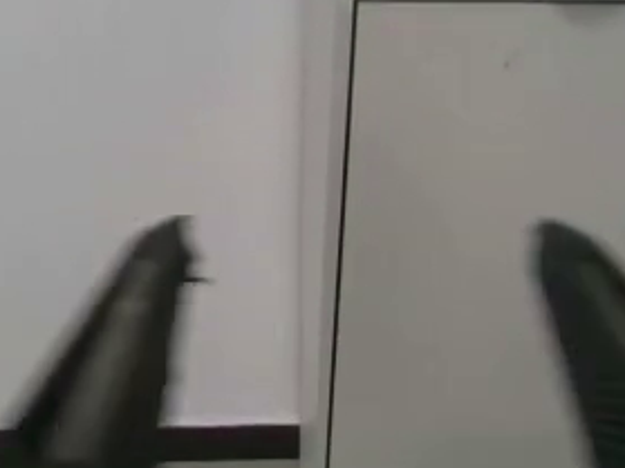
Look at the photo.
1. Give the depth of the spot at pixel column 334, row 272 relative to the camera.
Approximately 41.4 cm.
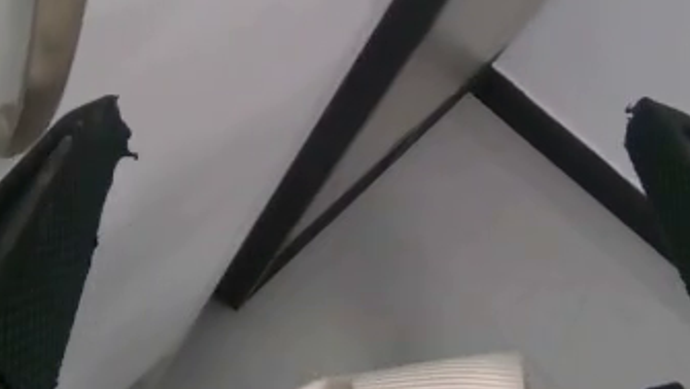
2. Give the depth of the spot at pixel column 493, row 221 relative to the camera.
Approximately 114.6 cm.
